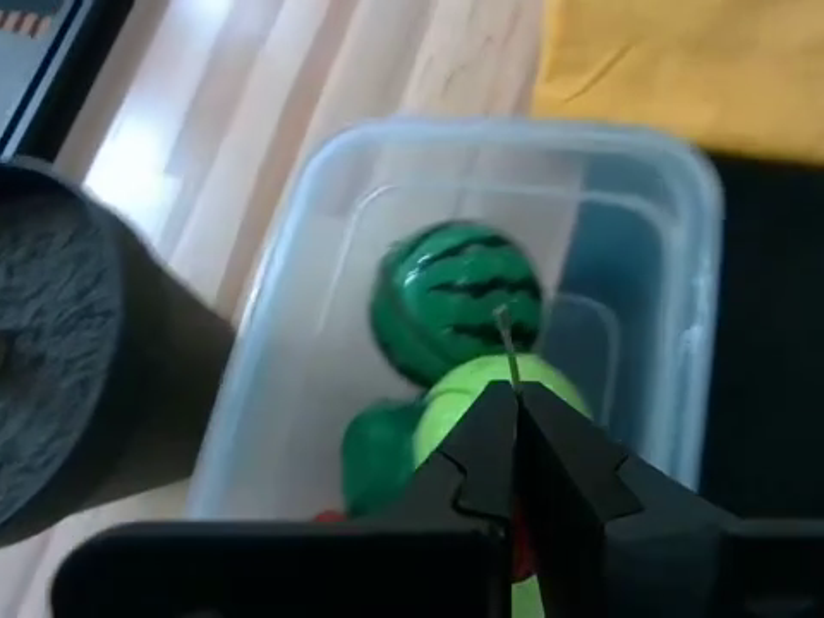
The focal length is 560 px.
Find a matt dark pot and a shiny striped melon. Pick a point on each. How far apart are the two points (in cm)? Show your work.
Matt dark pot: at (24, 363), depth ≈ 16.9 cm
Shiny striped melon: at (455, 292), depth ≈ 17.3 cm
Difference in the image plane ≈ 13.4 cm
Depth difference = 17.3 - 16.9 = 0.4 cm
Straight-line distance = sqrt(difference in the image plane^2 + depth difference^2) = sqrt(13.4^2 + 0.4^2) = 13.4 cm
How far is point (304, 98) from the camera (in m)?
0.284
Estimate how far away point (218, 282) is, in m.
0.262
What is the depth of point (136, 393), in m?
0.158
